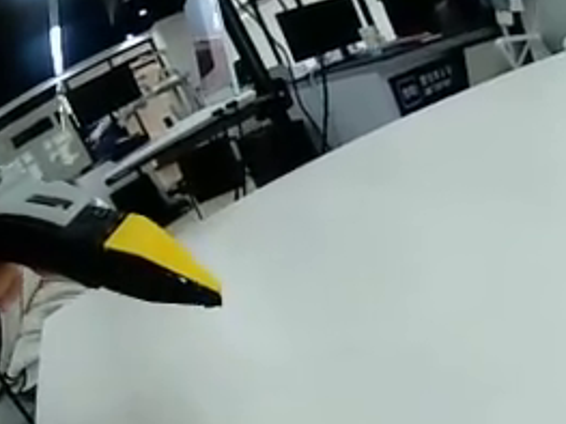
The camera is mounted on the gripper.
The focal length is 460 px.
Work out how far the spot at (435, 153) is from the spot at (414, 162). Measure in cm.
2.9 centimetres

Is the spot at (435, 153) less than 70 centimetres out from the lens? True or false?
true

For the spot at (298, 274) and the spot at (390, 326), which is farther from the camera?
the spot at (298, 274)

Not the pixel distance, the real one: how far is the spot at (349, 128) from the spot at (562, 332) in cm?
226.5 centimetres

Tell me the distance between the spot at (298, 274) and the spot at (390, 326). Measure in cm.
11.1 centimetres

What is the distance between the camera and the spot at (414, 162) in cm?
47.8 centimetres

